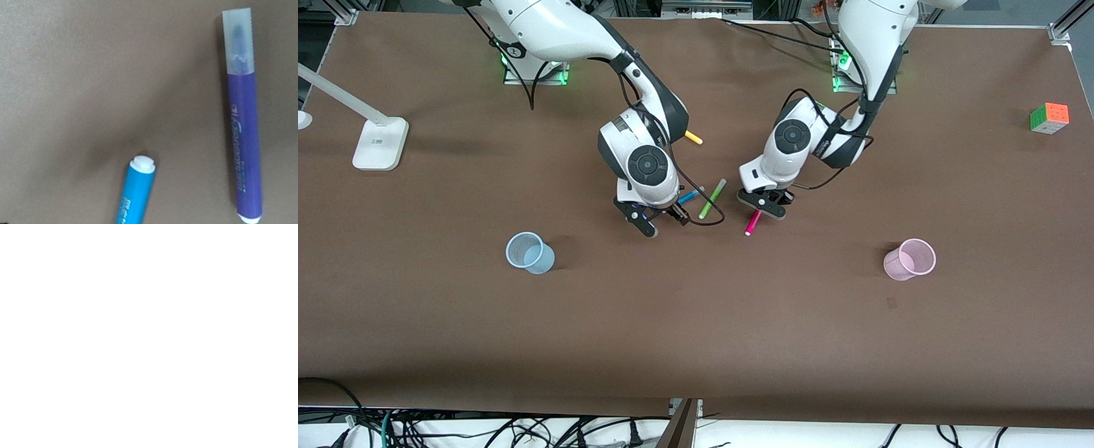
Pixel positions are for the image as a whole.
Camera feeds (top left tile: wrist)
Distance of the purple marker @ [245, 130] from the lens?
20.8 centimetres
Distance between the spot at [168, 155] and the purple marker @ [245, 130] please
4.8 centimetres
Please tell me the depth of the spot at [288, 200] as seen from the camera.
23.9 centimetres
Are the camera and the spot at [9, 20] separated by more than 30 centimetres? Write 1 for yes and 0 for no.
0
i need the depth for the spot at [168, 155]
22.1 centimetres
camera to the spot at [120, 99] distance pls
20.8 centimetres
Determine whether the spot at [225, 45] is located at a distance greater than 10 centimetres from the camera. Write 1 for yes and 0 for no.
1
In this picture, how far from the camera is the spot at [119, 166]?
21.9 centimetres
